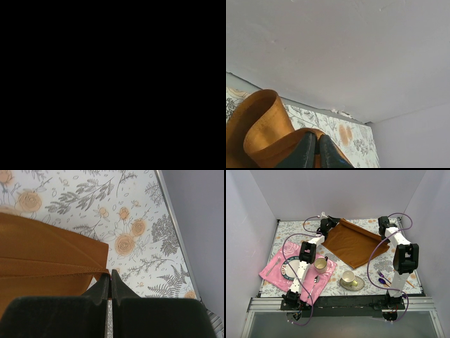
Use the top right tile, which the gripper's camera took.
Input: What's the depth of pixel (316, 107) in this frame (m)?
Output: 0.386 m
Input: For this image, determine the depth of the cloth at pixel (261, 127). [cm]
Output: 18.3 cm
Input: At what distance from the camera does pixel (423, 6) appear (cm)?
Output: 20.7 cm
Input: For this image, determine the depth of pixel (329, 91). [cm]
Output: 34.8 cm
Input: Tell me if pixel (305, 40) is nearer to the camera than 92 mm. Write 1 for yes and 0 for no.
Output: 0
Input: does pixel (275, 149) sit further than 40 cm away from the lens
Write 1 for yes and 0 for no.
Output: 0
